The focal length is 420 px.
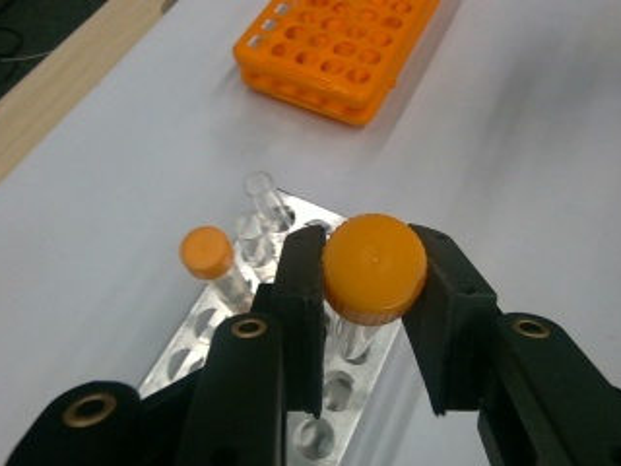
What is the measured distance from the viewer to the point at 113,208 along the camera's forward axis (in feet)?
1.106

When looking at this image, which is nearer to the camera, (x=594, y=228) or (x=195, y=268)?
(x=195, y=268)

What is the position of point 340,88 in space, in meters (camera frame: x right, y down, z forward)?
(0.023, -0.109, 0.318)

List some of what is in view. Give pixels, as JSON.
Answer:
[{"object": "uncapped clear tube", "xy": [262, 195]}, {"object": "silver metal rack", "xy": [196, 338]}]

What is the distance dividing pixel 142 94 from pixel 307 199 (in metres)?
0.190

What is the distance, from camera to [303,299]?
0.076 m

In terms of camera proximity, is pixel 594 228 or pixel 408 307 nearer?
pixel 408 307

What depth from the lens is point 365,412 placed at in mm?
262

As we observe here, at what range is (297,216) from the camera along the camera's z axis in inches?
9.54

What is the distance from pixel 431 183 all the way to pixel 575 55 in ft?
0.675

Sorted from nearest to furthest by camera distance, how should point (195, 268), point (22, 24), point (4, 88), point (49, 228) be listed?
point (195, 268), point (49, 228), point (4, 88), point (22, 24)

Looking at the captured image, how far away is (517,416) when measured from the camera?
2.46 inches

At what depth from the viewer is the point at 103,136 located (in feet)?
1.214

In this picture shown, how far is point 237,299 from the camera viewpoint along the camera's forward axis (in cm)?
21.3

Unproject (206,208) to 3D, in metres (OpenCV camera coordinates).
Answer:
(-0.081, -0.019, 0.333)

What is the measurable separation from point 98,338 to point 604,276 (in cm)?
35.8

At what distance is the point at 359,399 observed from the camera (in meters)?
0.197

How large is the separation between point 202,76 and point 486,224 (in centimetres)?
28.4
